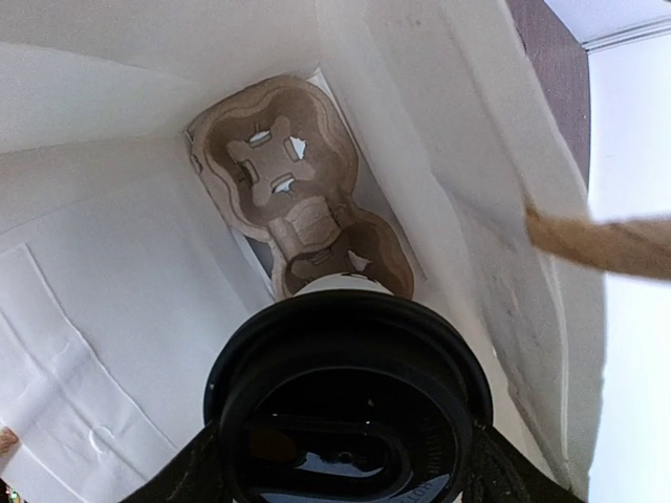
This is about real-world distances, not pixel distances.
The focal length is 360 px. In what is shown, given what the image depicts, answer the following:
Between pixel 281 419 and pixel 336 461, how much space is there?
0.019 metres

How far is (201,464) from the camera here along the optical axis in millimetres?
63

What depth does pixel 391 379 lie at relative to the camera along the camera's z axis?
79 mm

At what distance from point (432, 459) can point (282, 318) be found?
5.4cm

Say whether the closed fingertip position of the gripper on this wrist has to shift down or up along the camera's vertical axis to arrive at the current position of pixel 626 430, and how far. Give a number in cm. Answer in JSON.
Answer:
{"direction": "down", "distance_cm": 26.4}

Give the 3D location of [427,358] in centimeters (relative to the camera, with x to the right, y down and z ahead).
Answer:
(2.1, 2.6, 8.1)

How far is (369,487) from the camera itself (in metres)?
0.080

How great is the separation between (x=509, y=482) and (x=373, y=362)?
0.041 m

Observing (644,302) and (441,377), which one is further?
(644,302)

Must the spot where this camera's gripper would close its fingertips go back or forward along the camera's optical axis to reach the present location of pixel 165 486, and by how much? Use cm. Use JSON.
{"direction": "back", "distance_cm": 3.9}

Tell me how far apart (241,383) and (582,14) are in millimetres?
926

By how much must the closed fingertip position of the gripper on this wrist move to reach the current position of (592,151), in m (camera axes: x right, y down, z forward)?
(0.537, -0.263, 0.517)

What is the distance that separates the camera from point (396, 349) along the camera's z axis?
0.263 ft

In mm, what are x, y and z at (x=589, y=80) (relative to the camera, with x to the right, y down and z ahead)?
(572, -388, 614)

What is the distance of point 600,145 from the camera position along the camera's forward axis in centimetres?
60.4

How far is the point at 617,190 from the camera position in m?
0.557

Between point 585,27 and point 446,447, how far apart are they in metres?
0.938

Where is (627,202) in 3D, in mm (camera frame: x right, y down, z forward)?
(558, -90, 533)

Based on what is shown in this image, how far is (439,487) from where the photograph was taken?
0.248ft

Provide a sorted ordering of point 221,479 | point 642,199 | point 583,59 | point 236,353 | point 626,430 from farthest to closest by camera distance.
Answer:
point 583,59
point 642,199
point 626,430
point 236,353
point 221,479

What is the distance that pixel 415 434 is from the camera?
7.9 centimetres

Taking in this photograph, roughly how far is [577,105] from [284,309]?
75.6 centimetres

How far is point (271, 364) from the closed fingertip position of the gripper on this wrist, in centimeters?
3.5

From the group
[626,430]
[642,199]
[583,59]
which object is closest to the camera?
[626,430]

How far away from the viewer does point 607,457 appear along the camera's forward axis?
1.433 ft

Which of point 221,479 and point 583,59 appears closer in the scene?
point 221,479

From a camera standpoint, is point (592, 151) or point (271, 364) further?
point (592, 151)
